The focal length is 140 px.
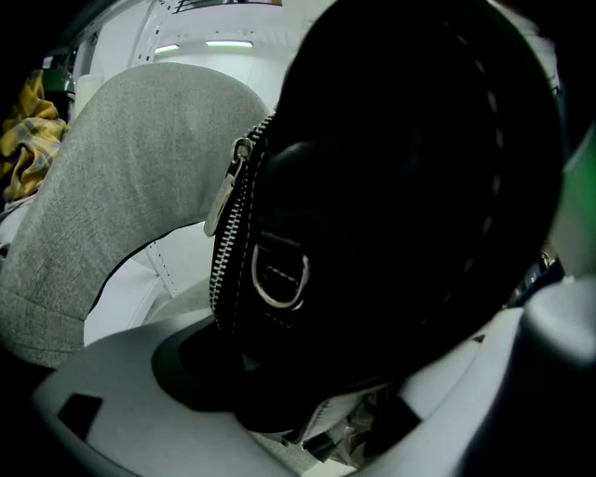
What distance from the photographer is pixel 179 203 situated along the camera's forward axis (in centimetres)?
18.7

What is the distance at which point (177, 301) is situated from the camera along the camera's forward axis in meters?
0.20

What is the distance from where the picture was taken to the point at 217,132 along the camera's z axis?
17.5 centimetres

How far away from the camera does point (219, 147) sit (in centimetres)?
18.8

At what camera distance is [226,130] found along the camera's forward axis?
0.18 meters

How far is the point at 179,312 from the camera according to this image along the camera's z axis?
7.57 inches

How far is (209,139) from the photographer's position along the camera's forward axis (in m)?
0.17
